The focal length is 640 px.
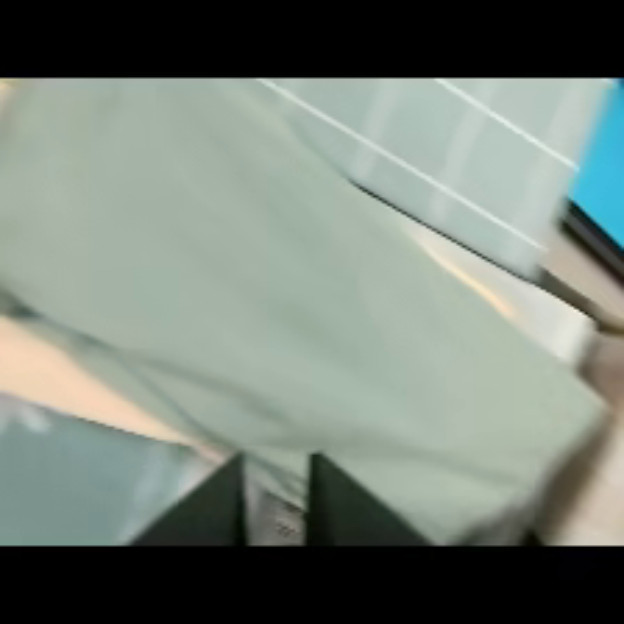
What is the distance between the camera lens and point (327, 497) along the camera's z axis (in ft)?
0.524

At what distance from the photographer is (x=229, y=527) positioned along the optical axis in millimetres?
157

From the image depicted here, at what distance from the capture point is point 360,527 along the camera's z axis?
0.457ft

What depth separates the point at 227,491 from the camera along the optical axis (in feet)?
0.529

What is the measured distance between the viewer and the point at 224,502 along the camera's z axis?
154mm

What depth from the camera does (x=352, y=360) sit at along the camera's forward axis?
0.430 m

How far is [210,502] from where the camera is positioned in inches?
6.04
